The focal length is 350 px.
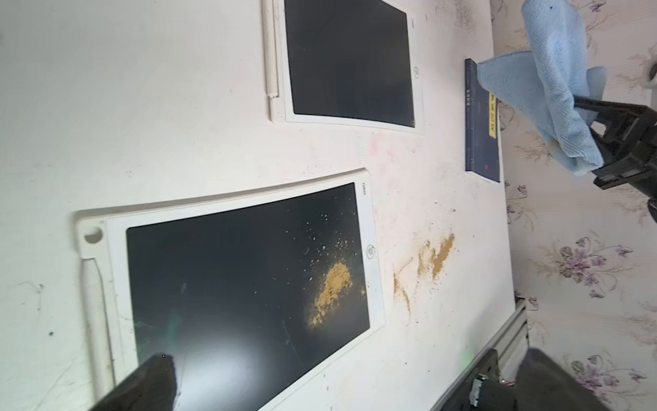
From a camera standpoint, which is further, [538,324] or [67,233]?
[538,324]

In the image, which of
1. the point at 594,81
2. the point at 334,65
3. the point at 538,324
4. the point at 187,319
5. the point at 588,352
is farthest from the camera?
the point at 538,324

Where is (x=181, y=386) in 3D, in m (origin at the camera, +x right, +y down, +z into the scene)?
(-0.090, 0.103, 0.232)

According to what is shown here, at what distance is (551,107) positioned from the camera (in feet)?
1.17

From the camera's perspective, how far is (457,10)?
21.81 inches

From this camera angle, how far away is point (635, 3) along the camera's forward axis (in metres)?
0.58

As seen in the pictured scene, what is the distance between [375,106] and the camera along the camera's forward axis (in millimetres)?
375

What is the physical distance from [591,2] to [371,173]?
0.63 metres

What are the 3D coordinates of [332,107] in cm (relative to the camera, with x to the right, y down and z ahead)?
(0.5, -8.9, 32.7)

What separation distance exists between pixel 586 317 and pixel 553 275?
91mm

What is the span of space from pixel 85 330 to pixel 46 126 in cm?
10.0

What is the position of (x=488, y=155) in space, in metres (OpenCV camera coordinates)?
(0.288, -0.085, 0.607)

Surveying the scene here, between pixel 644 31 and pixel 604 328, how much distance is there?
1.751 feet

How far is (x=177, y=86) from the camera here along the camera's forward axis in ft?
0.74

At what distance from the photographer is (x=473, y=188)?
1.902 feet

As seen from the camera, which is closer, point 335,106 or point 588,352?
point 335,106

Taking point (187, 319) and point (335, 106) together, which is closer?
point (187, 319)

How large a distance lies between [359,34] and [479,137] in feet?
1.06

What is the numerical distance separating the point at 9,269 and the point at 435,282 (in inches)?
16.72

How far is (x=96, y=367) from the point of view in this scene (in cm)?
20.0

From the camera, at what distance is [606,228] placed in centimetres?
65.9

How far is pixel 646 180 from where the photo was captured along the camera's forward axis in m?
0.32

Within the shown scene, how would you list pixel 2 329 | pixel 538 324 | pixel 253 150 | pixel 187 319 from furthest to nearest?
pixel 538 324 > pixel 253 150 > pixel 187 319 > pixel 2 329
